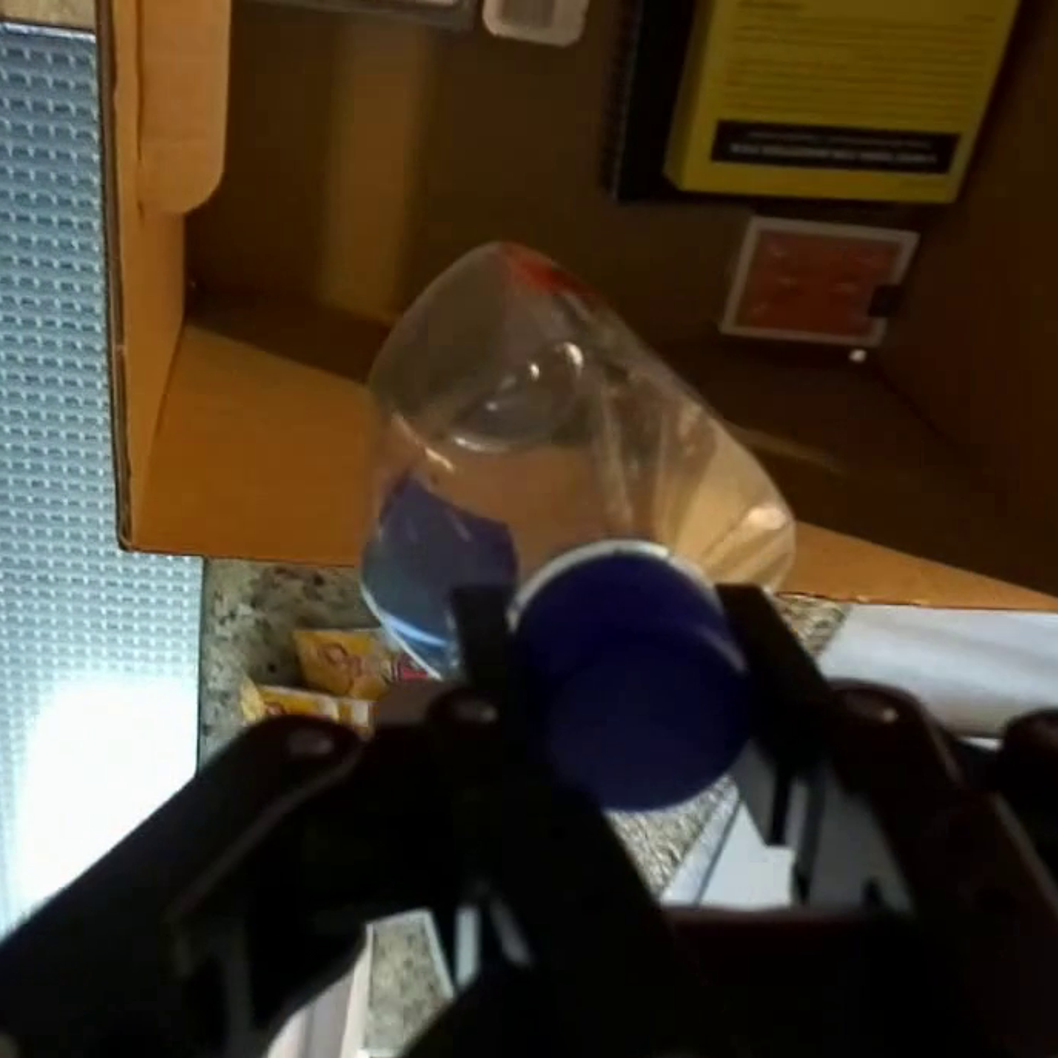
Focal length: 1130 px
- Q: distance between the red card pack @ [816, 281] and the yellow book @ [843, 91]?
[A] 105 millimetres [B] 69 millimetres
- A
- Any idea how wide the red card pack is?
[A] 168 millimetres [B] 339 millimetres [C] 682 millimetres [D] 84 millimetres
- D
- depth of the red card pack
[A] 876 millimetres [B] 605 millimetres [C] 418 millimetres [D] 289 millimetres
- B
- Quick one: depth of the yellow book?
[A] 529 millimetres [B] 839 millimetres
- A
